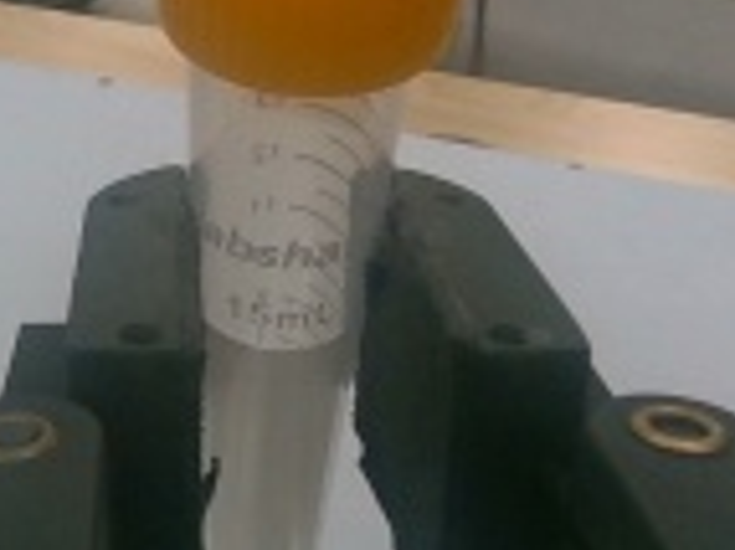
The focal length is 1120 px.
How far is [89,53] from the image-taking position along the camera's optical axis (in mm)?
541

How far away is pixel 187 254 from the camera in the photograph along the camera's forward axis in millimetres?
86

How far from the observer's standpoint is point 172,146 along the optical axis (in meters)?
0.442

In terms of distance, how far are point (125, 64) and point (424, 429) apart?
0.483 meters

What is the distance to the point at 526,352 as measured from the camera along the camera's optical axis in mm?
76

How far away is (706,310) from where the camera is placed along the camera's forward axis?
1.281 ft

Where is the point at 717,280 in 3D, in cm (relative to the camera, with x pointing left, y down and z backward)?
(-11.7, 0.2, -40.6)

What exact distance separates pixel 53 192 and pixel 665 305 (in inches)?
8.63

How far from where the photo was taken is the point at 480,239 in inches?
3.52

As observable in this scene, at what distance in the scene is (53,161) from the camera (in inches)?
16.71

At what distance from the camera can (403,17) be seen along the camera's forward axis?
0.070m

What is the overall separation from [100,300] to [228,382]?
0.068ft

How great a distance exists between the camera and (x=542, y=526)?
0.271ft

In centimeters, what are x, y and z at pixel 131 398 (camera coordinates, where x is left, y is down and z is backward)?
(1.6, 0.9, -7.6)

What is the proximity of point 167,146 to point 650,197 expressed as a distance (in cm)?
18.7

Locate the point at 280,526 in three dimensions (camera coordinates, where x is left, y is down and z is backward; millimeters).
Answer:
(9, 25, -112)
